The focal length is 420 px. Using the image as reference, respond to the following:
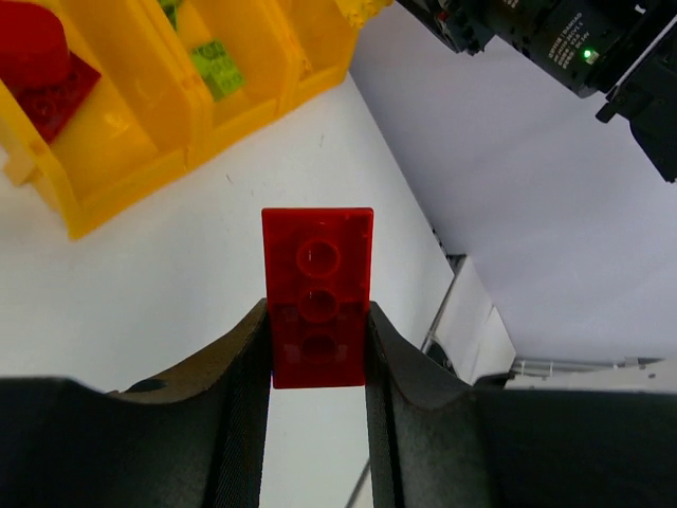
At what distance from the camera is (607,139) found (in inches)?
19.79

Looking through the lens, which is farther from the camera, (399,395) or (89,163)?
(89,163)

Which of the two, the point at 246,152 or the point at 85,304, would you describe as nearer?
the point at 85,304

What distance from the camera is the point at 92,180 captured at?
0.320 m

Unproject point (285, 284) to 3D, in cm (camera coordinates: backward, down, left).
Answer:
(-12.5, 0.8, 1.6)

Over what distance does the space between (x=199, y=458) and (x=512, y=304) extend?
2.619ft

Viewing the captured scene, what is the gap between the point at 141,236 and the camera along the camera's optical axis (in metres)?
0.345

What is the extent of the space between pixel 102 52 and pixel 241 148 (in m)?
0.146

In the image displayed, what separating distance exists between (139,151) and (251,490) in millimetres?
322

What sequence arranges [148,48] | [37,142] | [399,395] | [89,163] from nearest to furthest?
[399,395] → [37,142] → [148,48] → [89,163]

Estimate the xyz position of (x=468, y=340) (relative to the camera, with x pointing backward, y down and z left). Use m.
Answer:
(-0.721, 0.146, -0.229)

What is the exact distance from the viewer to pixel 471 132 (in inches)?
22.77

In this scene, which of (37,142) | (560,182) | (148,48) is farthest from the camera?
(560,182)

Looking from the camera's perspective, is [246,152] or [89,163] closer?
[89,163]

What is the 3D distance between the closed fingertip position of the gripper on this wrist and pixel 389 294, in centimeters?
44.5

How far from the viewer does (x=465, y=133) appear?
58.3 cm

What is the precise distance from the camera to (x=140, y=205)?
0.346 m

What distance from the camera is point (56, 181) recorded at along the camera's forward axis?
0.800 feet

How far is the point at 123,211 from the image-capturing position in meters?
0.336

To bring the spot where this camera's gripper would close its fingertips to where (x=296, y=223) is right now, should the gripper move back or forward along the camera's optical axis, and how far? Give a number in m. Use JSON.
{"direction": "back", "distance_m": 0.032}

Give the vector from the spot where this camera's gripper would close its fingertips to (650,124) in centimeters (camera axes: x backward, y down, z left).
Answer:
(-10.5, -10.0, -20.1)

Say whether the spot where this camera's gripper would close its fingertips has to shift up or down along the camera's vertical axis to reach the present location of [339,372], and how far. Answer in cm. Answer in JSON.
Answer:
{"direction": "down", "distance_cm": 2.0}

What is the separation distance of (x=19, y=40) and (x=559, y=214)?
2.077 ft

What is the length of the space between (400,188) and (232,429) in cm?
58.2

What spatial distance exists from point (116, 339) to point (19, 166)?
0.460 ft

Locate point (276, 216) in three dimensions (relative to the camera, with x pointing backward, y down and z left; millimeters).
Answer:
(-116, -11, 17)

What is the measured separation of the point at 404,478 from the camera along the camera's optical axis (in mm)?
66
